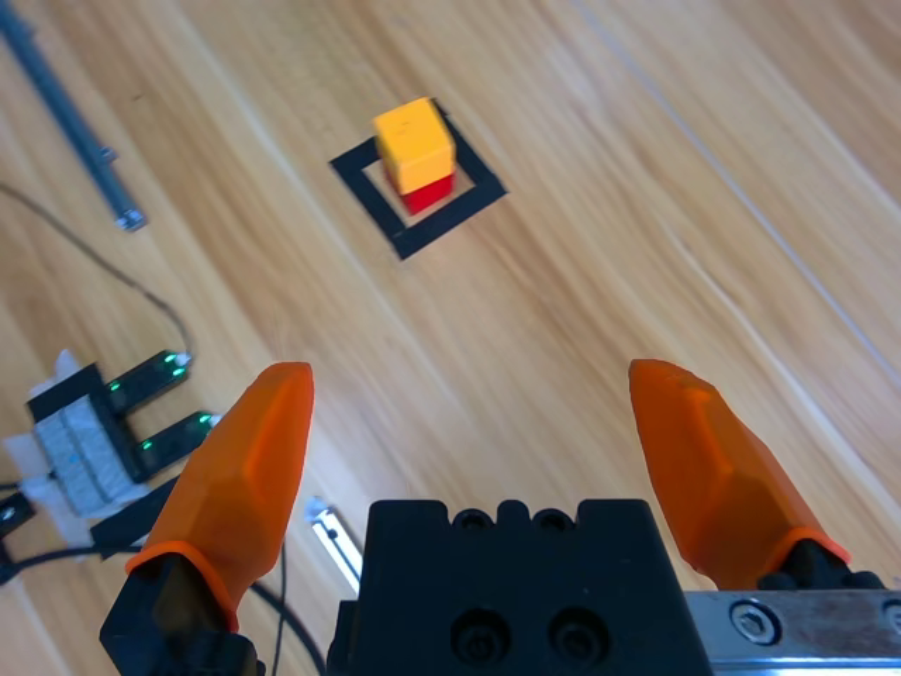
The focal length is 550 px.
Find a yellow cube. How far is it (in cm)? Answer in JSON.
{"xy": [414, 140], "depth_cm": 35.7}
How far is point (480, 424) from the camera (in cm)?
40.3
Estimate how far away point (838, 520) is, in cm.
39.8
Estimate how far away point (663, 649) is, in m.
0.06
